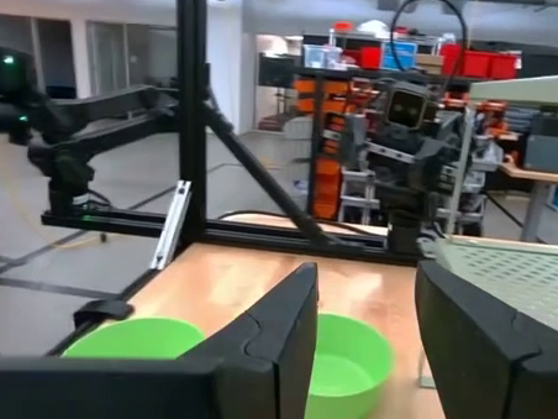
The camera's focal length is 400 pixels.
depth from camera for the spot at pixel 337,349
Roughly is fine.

41 centimeters

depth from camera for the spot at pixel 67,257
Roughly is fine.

281 centimeters

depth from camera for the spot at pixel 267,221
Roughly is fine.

80 centimeters

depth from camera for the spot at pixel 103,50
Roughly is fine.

511 centimeters

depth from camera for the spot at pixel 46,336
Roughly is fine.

194 centimeters

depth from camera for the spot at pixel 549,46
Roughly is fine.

421 centimeters

